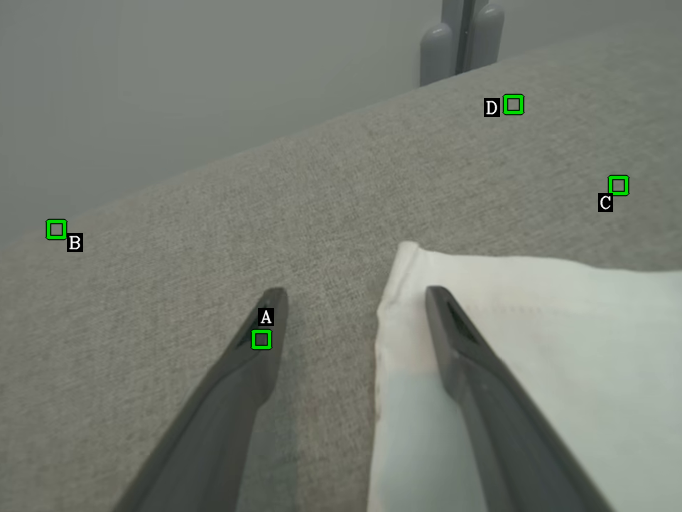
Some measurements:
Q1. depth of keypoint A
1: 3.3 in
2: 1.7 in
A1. 1

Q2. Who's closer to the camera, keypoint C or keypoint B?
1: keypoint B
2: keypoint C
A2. 2

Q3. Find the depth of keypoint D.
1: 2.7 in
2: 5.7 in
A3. 2

